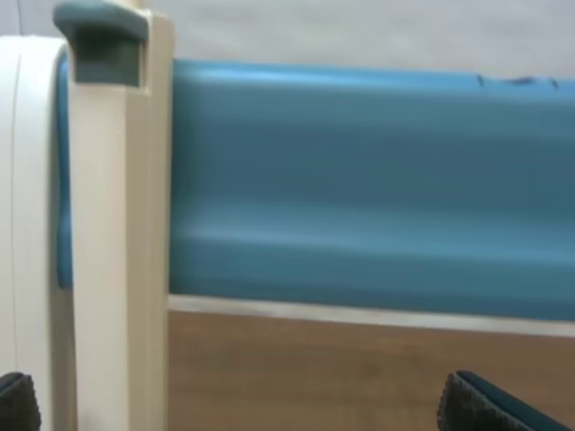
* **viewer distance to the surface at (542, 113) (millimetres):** 133
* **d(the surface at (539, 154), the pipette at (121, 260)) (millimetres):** 115
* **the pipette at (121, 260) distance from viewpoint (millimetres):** 118
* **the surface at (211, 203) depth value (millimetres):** 136
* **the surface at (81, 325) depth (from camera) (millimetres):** 120
